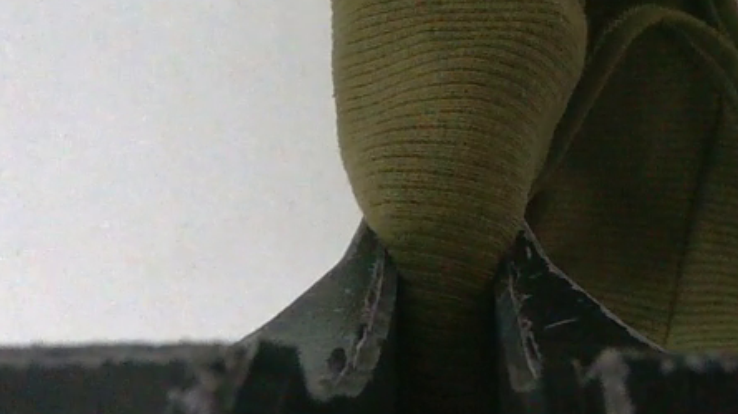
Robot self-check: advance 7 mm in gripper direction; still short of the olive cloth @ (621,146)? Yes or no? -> yes
